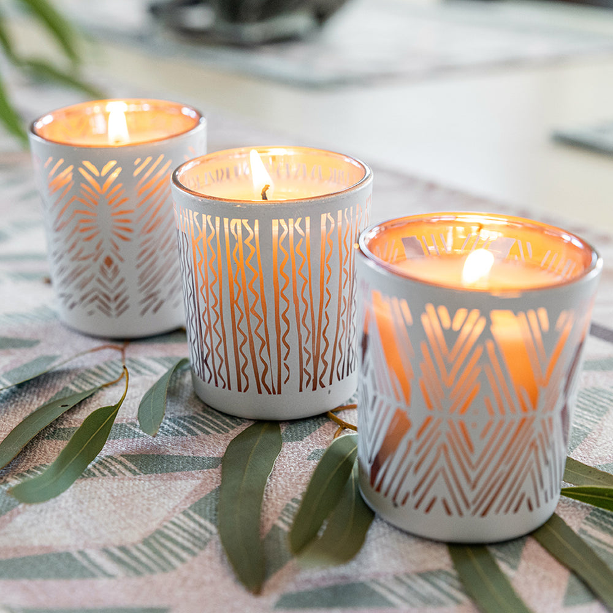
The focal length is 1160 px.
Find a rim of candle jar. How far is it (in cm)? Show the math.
Location: (472, 219)
Edges: (358, 241), (601, 257)
Span in pixels = sqrt((601 - 358)**2 + (257 - 241)**2) = 244 px
Actual span ~ 7.6 cm
Depth = focal length * actual span / span in pixels = 1160 * 7.6 / 244 = 36.1 cm
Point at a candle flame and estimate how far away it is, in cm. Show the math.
Location: (260, 178)
Edges: (252, 149), (266, 199)
Span in pixels = sqrt((266 - 252)**2 + (199 - 149)**2) = 52 px
Actual span ~ 1.9 cm
Depth = focal length * actual span / span in pixels = 1160 * 1.9 / 52 = 42.4 cm
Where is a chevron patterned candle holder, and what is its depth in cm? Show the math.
Location: (469, 369)
Edges: (454, 541), (483, 215)
Span in pixels = sqrt((483 - 454)**2 + (541 - 215)**2) = 327 px
Actual span ~ 9.8 cm
Depth = focal length * actual span / span in pixels = 1160 * 9.8 / 327 = 34.8 cm
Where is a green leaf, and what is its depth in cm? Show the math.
Location: (247, 499)
Edges: (239, 580), (255, 422)
Span in pixels = sqrt((255 - 239)**2 + (580 - 422)**2) = 159 px
Actual span ~ 5.1 cm
Depth = focal length * actual span / span in pixels = 1160 * 5.1 / 159 = 37.2 cm
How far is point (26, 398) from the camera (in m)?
0.444
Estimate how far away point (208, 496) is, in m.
0.383
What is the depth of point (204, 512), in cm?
37.4
